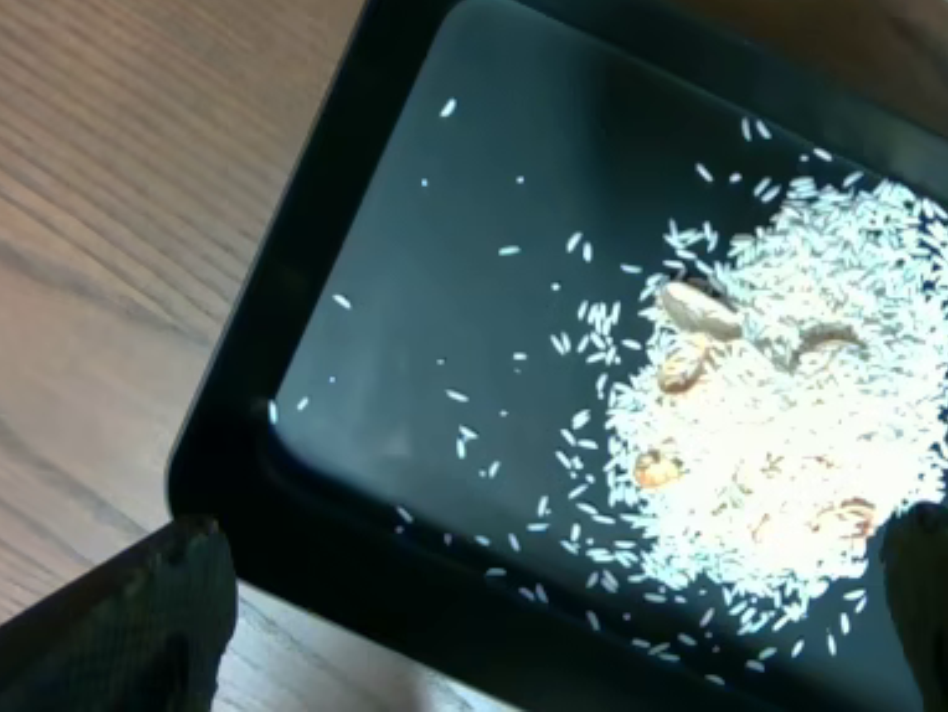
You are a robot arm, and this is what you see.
sideways + vertical offset from gripper axis to the black tray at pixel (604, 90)
I need it in inches.

Right 0.6 in, then up 0.5 in

What is the projected distance from the fingertips to the black tray along the approach direction in inches?

6.6 in

